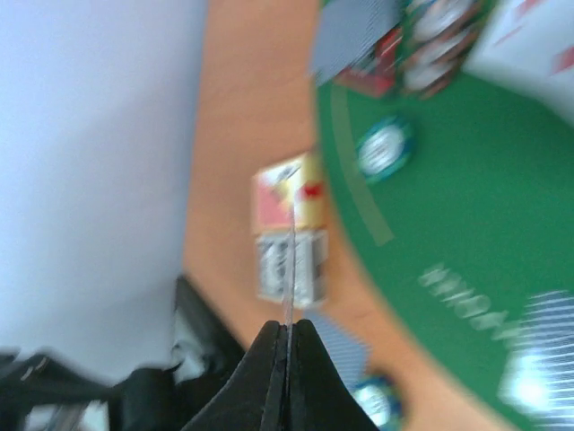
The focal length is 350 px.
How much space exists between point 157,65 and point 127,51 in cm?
4.9

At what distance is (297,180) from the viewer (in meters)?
0.317

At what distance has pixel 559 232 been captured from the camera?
165mm

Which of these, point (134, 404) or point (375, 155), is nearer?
point (375, 155)

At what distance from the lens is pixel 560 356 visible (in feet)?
0.539

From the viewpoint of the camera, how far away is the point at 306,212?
0.309 meters

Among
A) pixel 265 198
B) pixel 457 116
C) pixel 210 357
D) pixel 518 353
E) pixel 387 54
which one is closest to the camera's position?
pixel 518 353

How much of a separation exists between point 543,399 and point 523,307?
0.143 ft

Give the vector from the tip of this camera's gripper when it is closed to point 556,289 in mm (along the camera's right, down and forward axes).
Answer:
(127, 2, 70)

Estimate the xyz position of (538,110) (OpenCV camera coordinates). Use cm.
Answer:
(12.5, -5.2, 17.3)

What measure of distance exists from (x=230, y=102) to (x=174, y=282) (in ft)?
1.287

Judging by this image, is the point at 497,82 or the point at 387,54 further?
the point at 387,54

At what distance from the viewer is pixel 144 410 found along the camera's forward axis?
0.385 m

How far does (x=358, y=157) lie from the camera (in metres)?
0.279

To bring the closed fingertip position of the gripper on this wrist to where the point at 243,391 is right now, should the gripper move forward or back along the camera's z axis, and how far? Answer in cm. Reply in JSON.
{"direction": "back", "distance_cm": 3.9}

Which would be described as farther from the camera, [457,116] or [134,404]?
[134,404]

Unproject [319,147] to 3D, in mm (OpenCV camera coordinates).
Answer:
(29, -61, 321)

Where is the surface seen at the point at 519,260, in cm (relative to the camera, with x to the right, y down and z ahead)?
(12.0, 2.4, 17.9)

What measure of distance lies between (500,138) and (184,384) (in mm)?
439

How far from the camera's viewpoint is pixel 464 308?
0.669 feet

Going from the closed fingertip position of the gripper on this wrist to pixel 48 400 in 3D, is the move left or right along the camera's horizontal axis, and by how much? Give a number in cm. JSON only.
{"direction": "left", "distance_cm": 16.7}

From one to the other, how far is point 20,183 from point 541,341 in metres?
0.664

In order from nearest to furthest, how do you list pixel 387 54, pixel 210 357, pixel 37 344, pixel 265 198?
1. pixel 387 54
2. pixel 265 198
3. pixel 210 357
4. pixel 37 344

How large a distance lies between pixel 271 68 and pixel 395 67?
0.649 ft

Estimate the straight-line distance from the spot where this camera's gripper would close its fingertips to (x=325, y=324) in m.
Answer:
0.228

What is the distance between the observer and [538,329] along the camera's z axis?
0.564 ft

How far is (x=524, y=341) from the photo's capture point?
17.7cm
